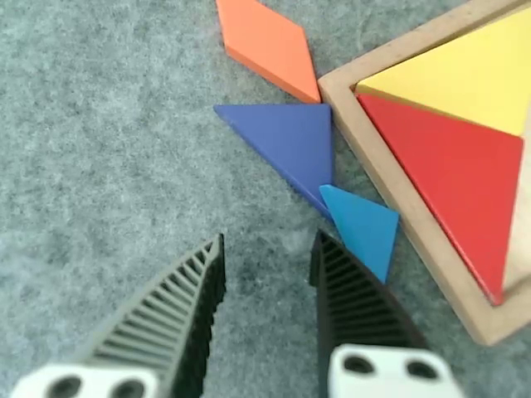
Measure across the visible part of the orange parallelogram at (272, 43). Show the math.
True size ≈ 2.7 cm
Endpoints: (255, 71), (288, 19)
Apparent size = √((288 − 255)² + (71 − 19)²) = 62 px
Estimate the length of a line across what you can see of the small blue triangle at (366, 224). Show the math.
True size ≈ 3.4 cm
Endpoints: (327, 185), (392, 250)
Apparent size = √((392 − 327)² + (250 − 185)²) = 92 px
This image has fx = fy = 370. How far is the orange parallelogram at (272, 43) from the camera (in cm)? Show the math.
Distance = focal length × true size ÷ apparent size = 370 × 2.7 ÷ 62 = 16.1 cm
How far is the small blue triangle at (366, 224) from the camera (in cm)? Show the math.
Distance = focal length × true size ÷ apparent size = 370 × 3.4 ÷ 92 = 13.7 cm
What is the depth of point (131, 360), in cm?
7.9
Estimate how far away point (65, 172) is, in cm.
15.3
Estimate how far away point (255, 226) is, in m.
0.148
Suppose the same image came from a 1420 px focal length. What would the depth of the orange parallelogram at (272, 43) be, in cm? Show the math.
Distance = focal length × true size ÷ apparent size = 1420 × 2.7 ÷ 62 = 61.8 cm
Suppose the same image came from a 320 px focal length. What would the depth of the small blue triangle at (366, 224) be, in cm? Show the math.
Distance = focal length × true size ÷ apparent size = 320 × 3.4 ÷ 92 = 11.8 cm
